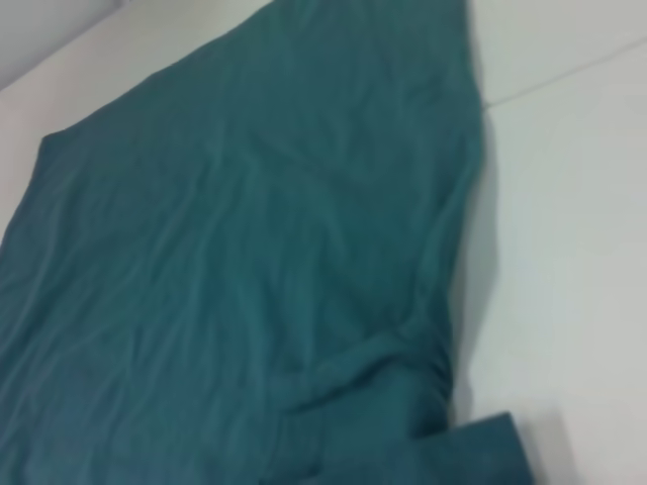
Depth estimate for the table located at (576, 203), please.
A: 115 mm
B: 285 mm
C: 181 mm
B
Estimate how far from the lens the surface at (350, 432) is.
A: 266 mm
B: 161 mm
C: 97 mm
A
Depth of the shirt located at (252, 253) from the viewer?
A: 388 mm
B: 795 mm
A
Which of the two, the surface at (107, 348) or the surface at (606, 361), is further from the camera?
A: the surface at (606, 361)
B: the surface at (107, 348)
B
